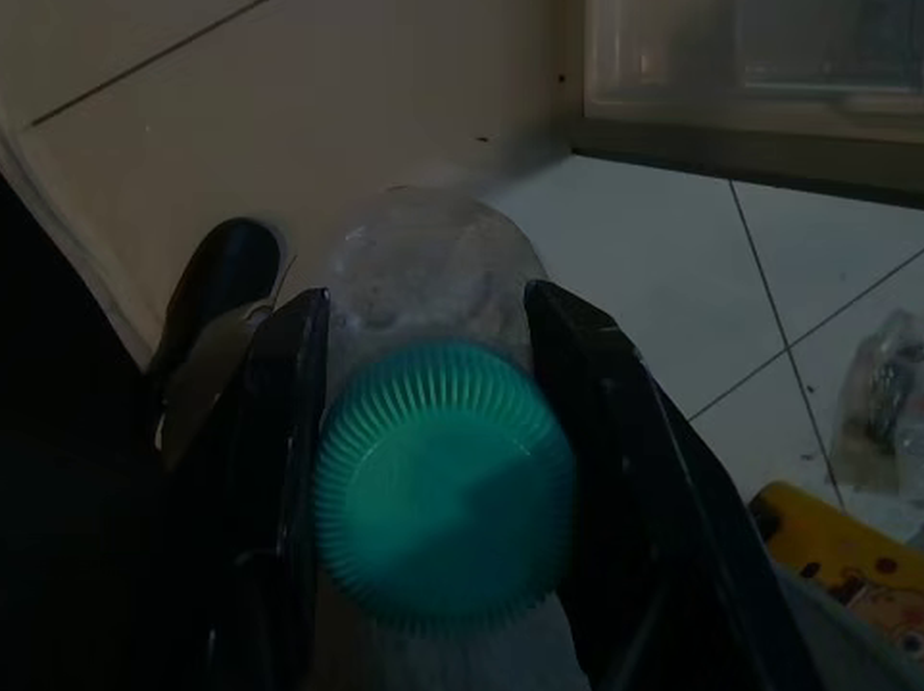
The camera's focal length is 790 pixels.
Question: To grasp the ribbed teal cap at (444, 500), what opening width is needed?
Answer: 2.6 cm

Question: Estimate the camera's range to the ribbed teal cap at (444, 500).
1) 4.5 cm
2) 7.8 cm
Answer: 2)

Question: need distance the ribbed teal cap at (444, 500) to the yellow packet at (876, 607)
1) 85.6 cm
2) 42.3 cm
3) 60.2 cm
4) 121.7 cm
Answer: 1)

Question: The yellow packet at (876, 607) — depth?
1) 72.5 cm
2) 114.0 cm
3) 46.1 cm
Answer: 1)

